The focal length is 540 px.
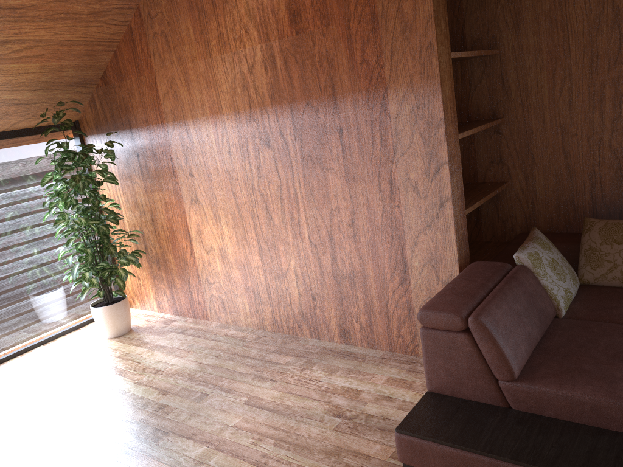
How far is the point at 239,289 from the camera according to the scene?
11.9 ft

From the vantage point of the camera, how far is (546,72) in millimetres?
2929

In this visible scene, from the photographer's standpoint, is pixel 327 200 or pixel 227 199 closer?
pixel 327 200

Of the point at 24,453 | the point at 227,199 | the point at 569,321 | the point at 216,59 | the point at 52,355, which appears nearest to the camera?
the point at 569,321

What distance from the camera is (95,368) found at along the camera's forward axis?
11.3 feet

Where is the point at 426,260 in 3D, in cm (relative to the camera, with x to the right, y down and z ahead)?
(54, 12, 273)

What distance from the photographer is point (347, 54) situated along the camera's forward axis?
8.71 ft

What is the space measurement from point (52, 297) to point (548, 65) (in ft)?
12.2

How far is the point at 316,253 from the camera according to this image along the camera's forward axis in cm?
315

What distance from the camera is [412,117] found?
2551 mm

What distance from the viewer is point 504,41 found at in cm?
301

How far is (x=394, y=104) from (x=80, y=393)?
94.7 inches

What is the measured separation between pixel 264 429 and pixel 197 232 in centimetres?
165

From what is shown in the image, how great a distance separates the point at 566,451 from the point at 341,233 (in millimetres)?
1580

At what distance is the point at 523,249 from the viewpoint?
254 centimetres

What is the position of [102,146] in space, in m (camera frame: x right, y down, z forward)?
(-1.65, -0.69, 4.09)

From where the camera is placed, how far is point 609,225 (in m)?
2.71

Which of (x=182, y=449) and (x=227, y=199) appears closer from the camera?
(x=182, y=449)

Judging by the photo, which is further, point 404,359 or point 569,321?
point 404,359

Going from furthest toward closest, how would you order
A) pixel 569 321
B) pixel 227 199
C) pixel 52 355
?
pixel 52 355 → pixel 227 199 → pixel 569 321

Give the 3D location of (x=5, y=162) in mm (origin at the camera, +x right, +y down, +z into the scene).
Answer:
(-2213, -524, 3788)

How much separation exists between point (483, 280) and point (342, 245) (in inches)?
35.6

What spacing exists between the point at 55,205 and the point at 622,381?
3.39 m
